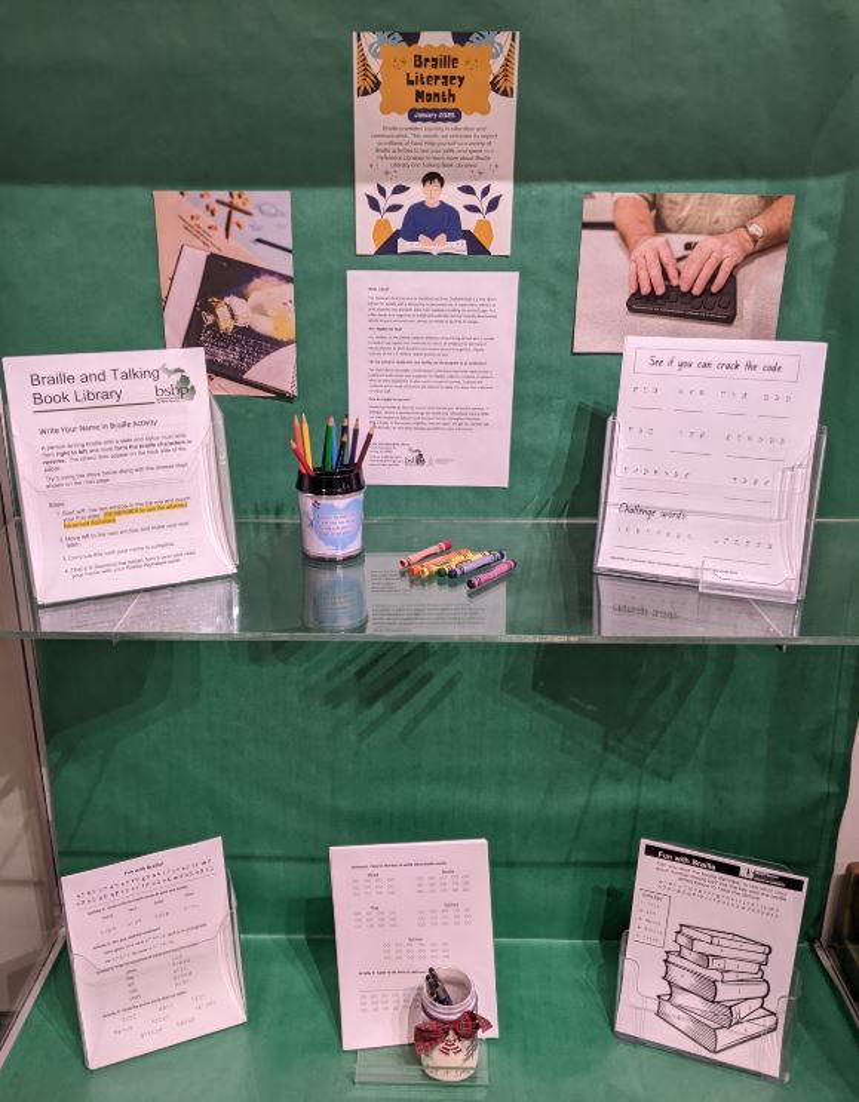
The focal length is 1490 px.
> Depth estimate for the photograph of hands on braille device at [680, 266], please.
Approx. 1.77 m
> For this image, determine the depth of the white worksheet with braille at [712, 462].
Approx. 1.70 m
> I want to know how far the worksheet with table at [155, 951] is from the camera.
Approx. 1.87 m
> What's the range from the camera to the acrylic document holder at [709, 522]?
Approx. 1.70 m
